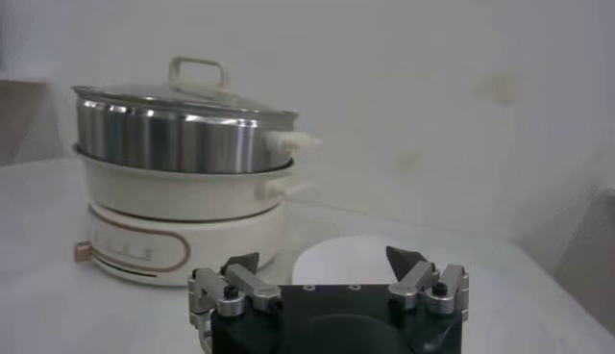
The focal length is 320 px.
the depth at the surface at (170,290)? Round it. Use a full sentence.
The depth of the surface at (170,290) is 38 cm.
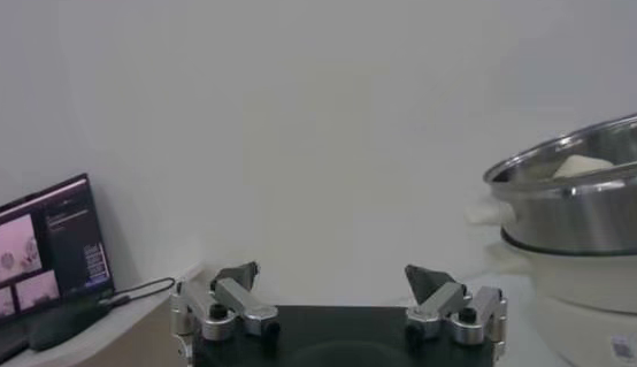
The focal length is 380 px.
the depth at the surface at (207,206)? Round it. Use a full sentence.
The depth of the surface at (207,206) is 78 cm.
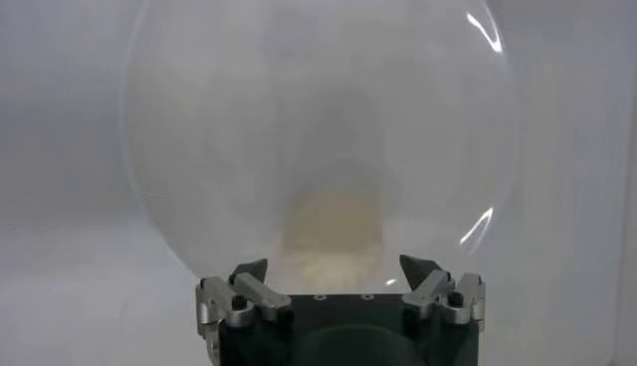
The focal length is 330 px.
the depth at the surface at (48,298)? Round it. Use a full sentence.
The depth of the surface at (48,298) is 22 cm.
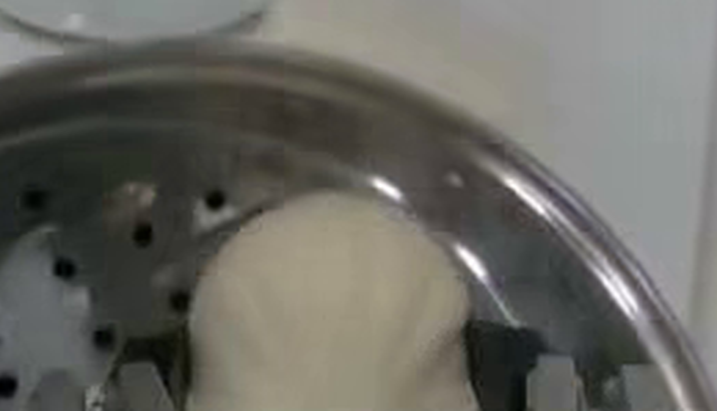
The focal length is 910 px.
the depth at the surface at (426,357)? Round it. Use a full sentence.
The depth of the surface at (426,357) is 23 cm.
